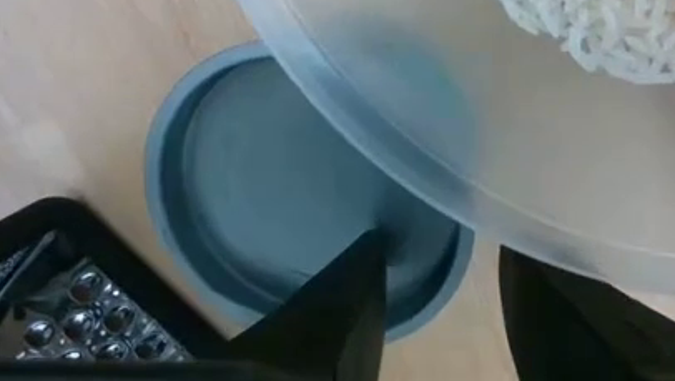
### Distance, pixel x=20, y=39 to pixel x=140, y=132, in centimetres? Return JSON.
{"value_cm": 3.8}

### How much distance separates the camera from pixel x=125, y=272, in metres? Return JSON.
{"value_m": 0.156}

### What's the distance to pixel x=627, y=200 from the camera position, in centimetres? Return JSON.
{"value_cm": 11.8}

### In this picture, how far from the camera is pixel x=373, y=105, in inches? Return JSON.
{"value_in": 3.1}

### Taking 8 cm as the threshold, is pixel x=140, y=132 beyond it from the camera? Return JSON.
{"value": true}

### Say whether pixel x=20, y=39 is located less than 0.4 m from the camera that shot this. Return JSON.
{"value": true}

